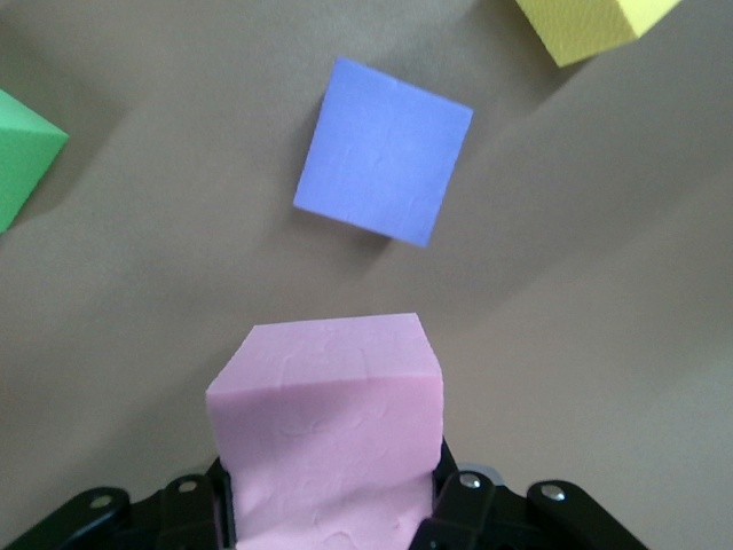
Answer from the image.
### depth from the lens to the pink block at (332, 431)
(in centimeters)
11.2cm

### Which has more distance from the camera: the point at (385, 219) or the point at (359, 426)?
the point at (385, 219)

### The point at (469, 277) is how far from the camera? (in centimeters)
26.0cm

